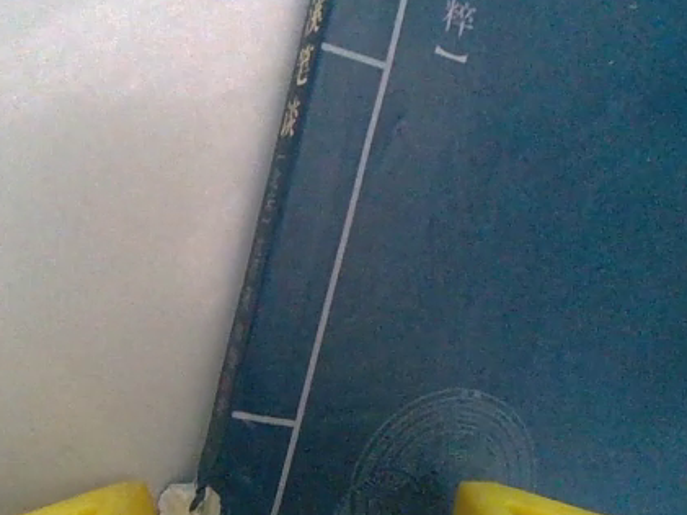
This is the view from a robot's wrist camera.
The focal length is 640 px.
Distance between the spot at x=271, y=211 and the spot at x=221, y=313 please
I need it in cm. 1.7 centimeters.
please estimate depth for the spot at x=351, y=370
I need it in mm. 89 millimeters.
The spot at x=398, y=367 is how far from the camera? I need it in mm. 92 millimeters.
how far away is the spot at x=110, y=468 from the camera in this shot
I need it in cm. 8.8 centimeters.
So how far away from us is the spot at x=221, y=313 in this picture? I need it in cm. 9.1 centimeters.
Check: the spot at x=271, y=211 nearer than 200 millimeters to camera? Yes.
